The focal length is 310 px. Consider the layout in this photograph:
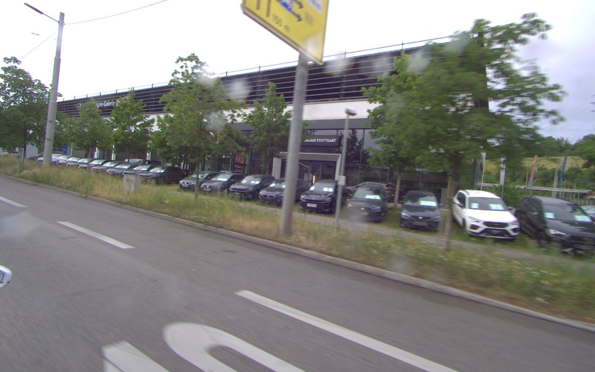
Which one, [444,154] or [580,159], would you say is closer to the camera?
[444,154]

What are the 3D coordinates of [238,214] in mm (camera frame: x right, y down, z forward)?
(-2123, 695, 10673)

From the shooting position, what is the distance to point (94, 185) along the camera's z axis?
15.9 metres

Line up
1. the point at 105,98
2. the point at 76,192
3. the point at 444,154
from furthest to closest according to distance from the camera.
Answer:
1. the point at 105,98
2. the point at 76,192
3. the point at 444,154

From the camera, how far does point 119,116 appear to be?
3285cm

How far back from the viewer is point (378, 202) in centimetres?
1474

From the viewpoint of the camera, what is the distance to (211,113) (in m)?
11.5

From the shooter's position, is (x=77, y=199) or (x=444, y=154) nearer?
(x=444, y=154)

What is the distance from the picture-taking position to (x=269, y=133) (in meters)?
21.4

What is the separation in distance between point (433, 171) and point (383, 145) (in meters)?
8.74

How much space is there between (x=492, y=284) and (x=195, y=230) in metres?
7.89

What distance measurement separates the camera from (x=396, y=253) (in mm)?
7493

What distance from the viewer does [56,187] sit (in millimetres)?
16163

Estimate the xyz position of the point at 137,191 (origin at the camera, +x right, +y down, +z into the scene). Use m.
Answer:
(-7.83, -0.12, 14.80)

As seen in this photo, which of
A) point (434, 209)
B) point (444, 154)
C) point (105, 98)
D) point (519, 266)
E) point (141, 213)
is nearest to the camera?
point (519, 266)

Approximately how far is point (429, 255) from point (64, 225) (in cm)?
905

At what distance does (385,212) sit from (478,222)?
5270mm

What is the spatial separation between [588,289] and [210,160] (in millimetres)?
27363

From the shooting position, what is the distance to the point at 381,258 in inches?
282

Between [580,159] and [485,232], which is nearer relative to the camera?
[485,232]

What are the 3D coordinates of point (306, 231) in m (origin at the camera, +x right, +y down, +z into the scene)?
(0.24, 1.09, 9.31)

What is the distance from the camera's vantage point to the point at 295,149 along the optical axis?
28.7ft

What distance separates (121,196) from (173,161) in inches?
553
